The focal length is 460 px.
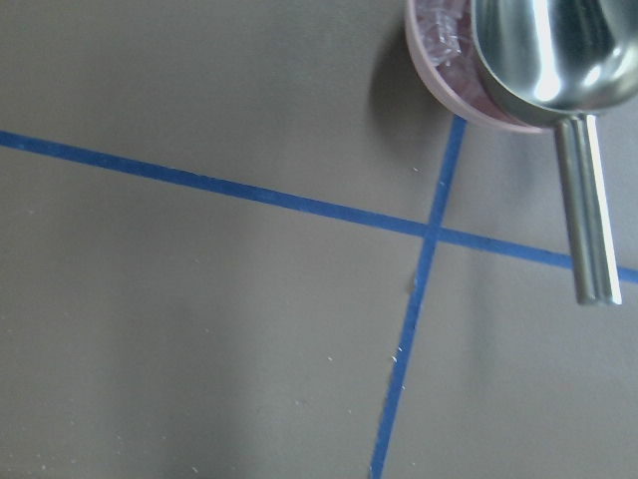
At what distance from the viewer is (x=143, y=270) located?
12.47 inches

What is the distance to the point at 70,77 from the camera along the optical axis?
30.7 centimetres

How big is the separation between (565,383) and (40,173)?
0.401 metres

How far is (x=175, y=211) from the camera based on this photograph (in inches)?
12.44

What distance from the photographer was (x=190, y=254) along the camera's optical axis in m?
0.318

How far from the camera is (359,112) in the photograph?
32.0 centimetres

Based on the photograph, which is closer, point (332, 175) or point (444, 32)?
point (444, 32)

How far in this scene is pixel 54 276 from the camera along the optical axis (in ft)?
1.028

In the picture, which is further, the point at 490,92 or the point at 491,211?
the point at 491,211

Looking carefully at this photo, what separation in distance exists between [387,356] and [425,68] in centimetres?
19.4

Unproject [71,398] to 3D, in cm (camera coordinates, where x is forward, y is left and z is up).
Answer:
(31.8, 17.2, -11.1)

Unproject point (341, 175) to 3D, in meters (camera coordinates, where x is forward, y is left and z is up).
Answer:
(0.322, -0.015, 0.044)

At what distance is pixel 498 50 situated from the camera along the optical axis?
0.238 meters

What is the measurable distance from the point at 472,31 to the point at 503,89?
0.034m

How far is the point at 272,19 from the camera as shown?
313 millimetres

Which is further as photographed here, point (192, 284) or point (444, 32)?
point (192, 284)

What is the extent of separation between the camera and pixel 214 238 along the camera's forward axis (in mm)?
319

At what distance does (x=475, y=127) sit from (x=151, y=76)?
22.6cm

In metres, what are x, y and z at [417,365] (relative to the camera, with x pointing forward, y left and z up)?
(0.332, -0.070, -0.092)

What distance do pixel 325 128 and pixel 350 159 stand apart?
2.7 cm

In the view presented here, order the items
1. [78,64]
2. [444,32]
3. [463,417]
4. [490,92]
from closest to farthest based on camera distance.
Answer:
[490,92]
[444,32]
[78,64]
[463,417]

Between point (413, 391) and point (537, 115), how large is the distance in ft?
0.671

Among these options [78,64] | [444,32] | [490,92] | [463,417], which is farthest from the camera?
[463,417]
